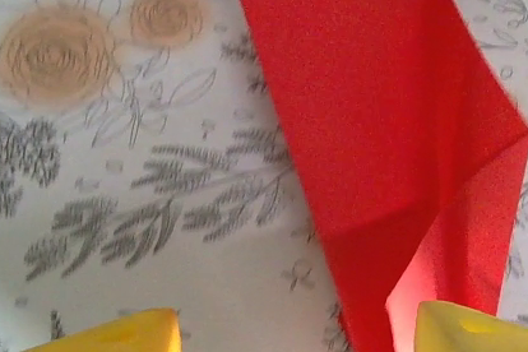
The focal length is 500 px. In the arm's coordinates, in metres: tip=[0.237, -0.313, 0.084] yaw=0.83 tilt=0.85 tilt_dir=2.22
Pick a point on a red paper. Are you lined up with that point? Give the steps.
Red paper: at (410, 142)
Going straight down, the gripper lands at: (255, 336)
Gap right in the image ≈ 0.055 m
Gap up in the image ≈ 0.067 m
Image right, in the arm's axes = (cos(yaw), sin(yaw)) = (cos(0.83), sin(0.83)) = (0.675, 0.738)
Image up, in the arm's axes = (-sin(yaw), cos(yaw)) = (-0.738, 0.675)
Move = gap right × image right + gap up × image up = 0.055 × (0.675, 0.738) + 0.067 × (-0.738, 0.675) = (-0.012, 0.086) m
Goal = tip + move = (0.237, -0.313) + (-0.012, 0.086) = (0.225, -0.227) m
Length of the move = √((-0.012)² + 0.086²) = 0.087 m
Lined up (within 0.02 m)? 0.087 ≥ 0.02, so no
